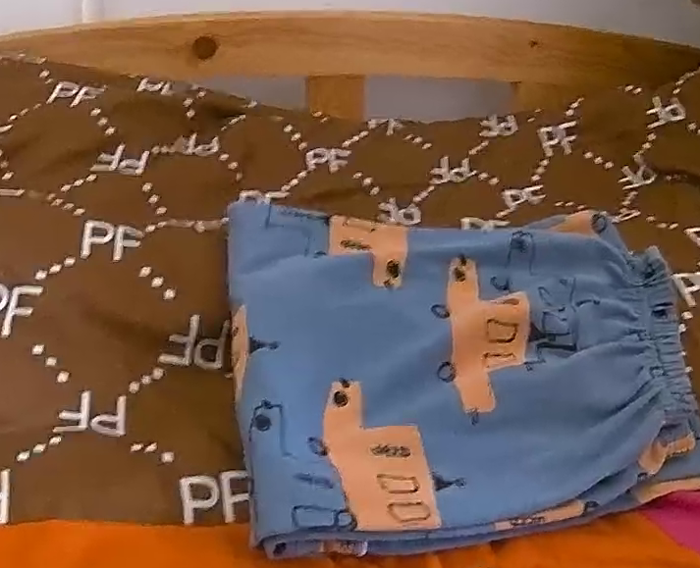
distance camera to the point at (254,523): 10.0in.
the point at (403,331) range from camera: 13.0in.
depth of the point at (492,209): 20.6in.
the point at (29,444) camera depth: 11.2in.
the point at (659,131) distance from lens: 21.6in.
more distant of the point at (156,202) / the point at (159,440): The point at (156,202).
